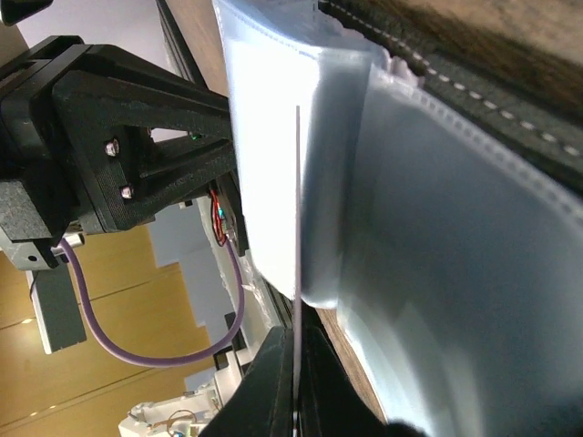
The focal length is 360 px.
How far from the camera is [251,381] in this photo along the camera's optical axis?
0.06 metres

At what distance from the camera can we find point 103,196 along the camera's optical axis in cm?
14.9

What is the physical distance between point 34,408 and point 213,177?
143.53 inches

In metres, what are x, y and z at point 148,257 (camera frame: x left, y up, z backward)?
(1.445, -0.395, -3.613)

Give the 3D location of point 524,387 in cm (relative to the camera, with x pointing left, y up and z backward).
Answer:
(-4.2, -3.0, -6.2)

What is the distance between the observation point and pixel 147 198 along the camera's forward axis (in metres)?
0.16

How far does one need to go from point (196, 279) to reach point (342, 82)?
3687 mm

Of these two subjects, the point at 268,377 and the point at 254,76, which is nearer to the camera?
the point at 268,377

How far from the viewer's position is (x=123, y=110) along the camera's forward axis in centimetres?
13.2

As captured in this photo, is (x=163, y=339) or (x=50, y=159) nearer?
(x=50, y=159)

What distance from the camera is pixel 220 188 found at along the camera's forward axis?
1.050 feet

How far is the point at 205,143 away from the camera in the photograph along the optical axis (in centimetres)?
17.2

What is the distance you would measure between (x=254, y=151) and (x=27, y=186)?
0.08 m

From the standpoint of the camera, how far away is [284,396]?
2.59 inches

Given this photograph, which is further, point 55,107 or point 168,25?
point 168,25

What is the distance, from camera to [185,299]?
346.2 cm

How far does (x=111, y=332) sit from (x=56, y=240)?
140.96 inches
